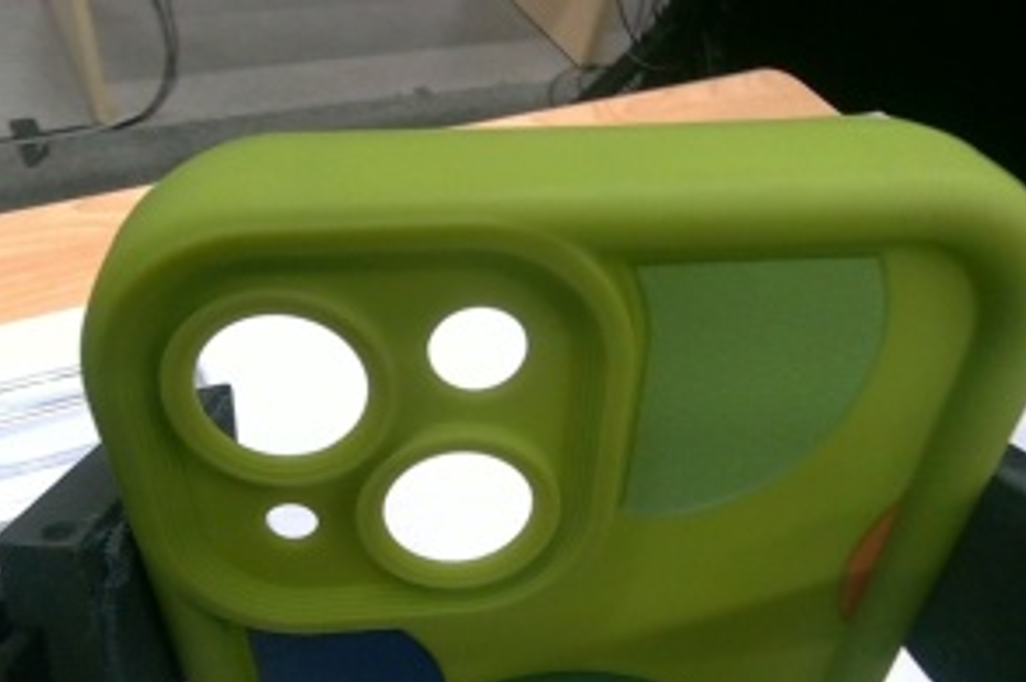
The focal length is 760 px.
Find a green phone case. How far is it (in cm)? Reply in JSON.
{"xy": [590, 508], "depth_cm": 7.2}
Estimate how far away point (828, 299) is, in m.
0.064
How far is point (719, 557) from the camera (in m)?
0.079
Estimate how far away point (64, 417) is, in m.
0.323
